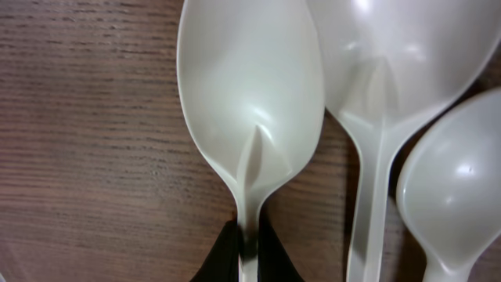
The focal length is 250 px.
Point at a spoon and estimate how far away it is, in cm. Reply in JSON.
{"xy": [251, 74], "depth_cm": 6.8}
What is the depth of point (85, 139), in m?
0.087
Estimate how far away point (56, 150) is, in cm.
9.0
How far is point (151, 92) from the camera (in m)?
0.077
